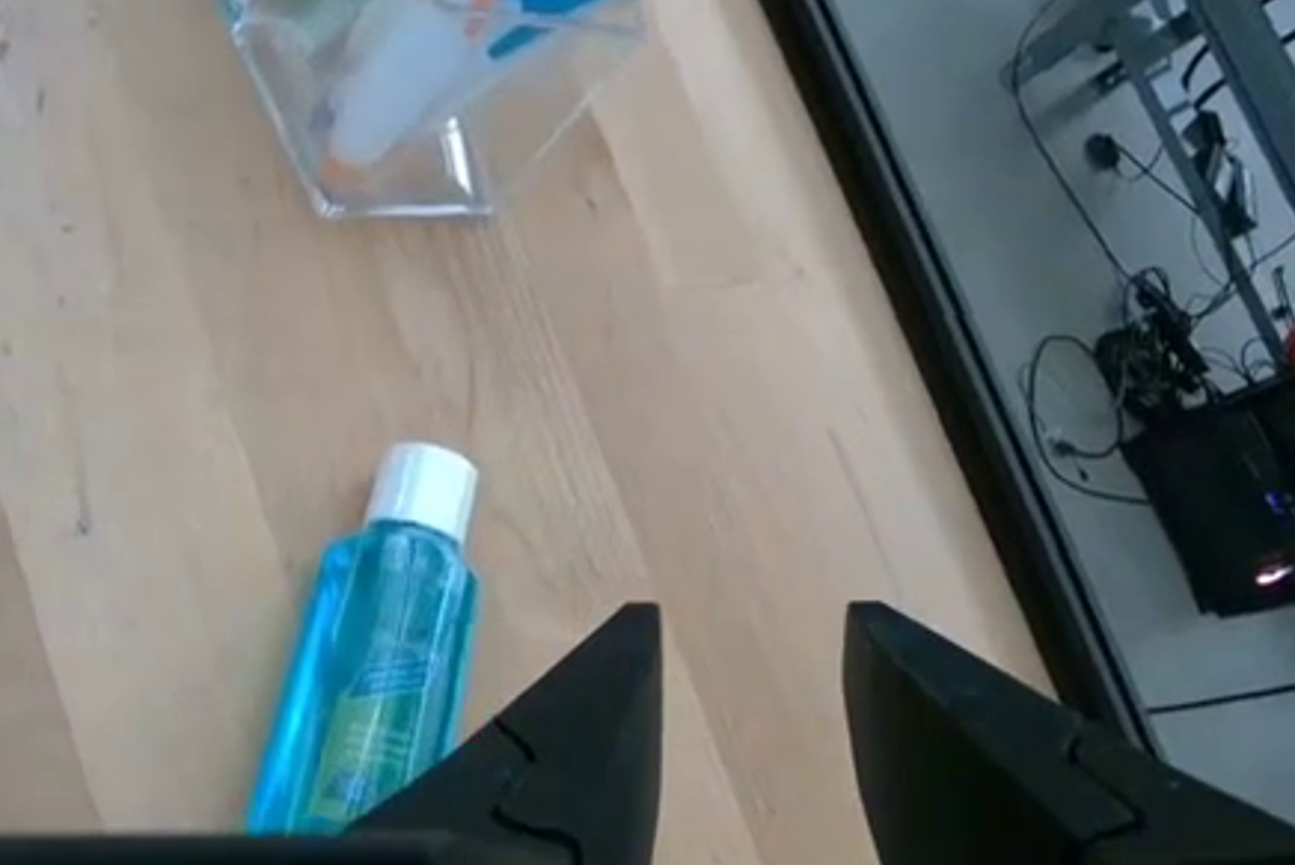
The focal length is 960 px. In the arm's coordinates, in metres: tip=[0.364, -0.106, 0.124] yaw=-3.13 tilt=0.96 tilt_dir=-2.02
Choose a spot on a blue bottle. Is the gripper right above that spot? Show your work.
Blue bottle: at (375, 679)
Spot straight below the gripper: (389, 787)
Gap right in the picture: about -0.012 m
Gap up in the picture: about 0.017 m
Picture right, in the arm's axes = (cos(yaw), sin(yaw)) = (cos(-3.13), sin(-3.13)) = (-1.000, -0.012)
Picture up, in the arm's axes = (-sin(yaw), cos(yaw)) = (0.012, -1.000)
Move = gap right * picture right + gap up * picture up = -0.012 * (-1.000, -0.012) + 0.017 * (0.012, -1.000) = (0.012, -0.017) m
Target = tip + move = (0.364, -0.106) + (0.012, -0.017) = (0.376, -0.123) m
Distance to move = sqrt(0.012^2 + (-0.017)^2) = 0.021 m
Lined up (within 0.02 m)? 0.021 >= 0.02, so no
